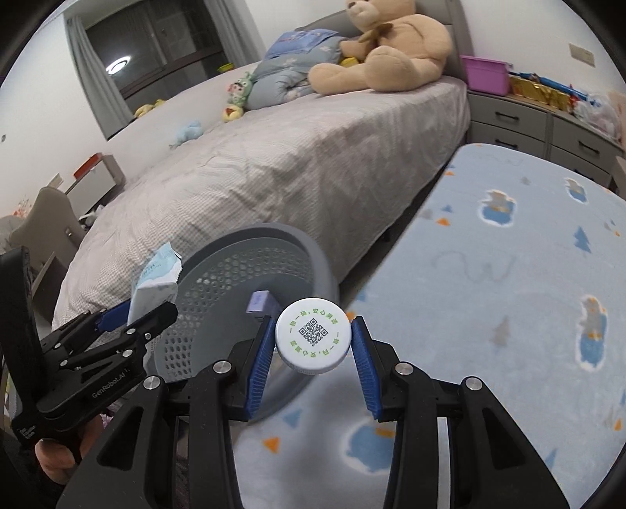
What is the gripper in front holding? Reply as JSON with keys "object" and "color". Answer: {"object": "round lid or container with a QR code", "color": "white"}
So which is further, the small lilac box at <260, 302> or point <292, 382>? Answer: the small lilac box at <260, 302>
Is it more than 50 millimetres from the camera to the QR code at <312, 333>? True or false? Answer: true
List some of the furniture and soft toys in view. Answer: Bed, grey drawers, chair, large teddy bear, small plush toys
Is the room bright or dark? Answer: Bright, lit indoors
